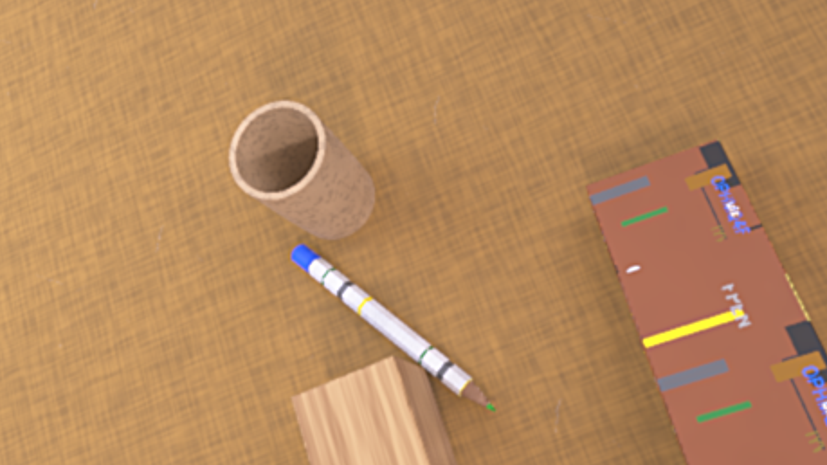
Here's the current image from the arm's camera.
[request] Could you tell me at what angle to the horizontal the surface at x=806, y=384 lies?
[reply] 15 deg
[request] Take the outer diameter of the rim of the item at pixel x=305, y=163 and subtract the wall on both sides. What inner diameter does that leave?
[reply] 4.1 cm
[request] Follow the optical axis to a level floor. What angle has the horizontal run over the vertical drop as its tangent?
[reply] 24 deg
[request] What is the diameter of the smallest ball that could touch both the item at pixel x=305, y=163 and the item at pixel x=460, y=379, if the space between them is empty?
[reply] 0.7 cm
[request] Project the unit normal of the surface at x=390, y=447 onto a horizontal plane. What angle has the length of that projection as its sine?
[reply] 0 deg
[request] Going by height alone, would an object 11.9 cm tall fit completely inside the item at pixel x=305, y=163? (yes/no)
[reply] no
